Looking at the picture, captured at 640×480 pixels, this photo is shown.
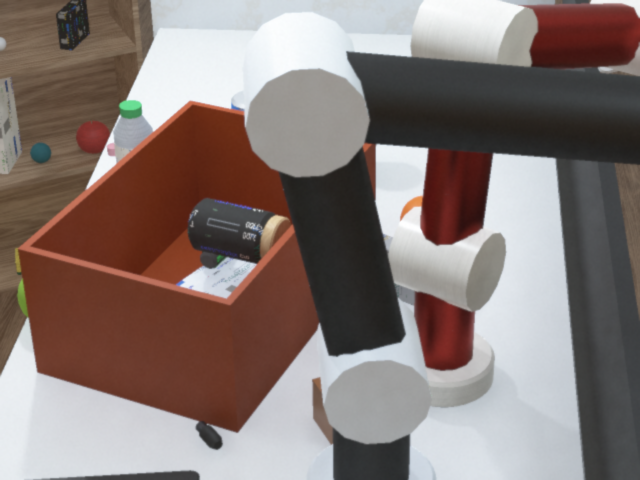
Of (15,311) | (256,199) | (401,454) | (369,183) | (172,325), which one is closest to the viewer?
(369,183)

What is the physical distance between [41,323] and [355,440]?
438mm

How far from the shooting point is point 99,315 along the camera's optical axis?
152.4 centimetres

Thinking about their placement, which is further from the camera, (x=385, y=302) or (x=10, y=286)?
(x=10, y=286)

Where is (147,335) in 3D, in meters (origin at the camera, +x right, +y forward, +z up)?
(-0.184, 1.507, -0.102)

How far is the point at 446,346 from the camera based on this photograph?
60.49 inches

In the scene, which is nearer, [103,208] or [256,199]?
[103,208]

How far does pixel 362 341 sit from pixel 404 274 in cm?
23.8

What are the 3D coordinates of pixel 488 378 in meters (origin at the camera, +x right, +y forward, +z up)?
(0.187, 1.562, -0.153)

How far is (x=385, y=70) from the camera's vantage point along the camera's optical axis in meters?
1.153

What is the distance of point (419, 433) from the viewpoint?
1.520 metres

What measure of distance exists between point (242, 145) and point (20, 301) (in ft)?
1.141

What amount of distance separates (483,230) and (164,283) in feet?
1.108

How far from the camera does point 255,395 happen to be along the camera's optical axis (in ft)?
5.075

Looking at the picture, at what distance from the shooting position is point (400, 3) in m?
2.343

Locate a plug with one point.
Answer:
(209, 435)

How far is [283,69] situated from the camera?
111.2 centimetres

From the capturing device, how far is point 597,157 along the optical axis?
1192 mm
